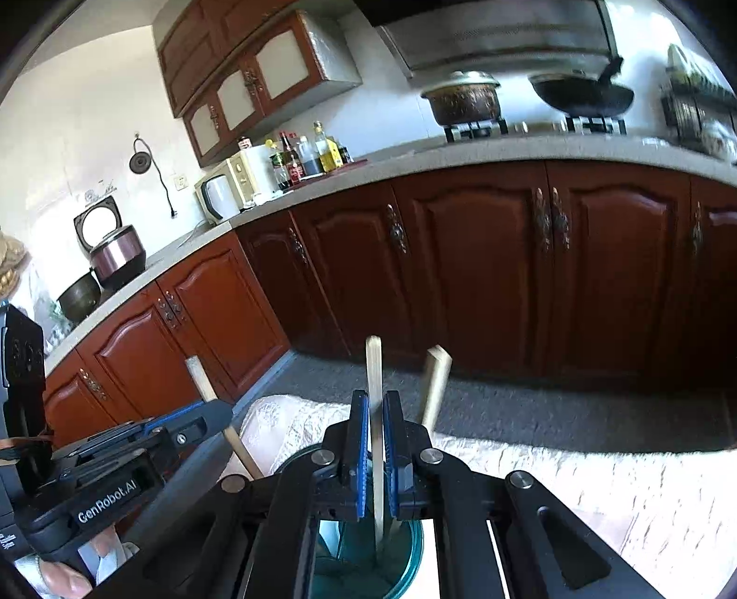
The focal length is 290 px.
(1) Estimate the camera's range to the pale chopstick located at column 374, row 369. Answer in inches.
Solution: about 4.7in
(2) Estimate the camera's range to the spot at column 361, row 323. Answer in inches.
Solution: about 43.5in
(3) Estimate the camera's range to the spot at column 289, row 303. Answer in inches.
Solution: about 49.9in
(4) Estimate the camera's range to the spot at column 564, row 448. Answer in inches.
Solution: about 25.2in
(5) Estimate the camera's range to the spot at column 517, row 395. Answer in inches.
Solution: about 34.7in
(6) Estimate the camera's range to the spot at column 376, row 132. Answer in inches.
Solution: about 47.3in
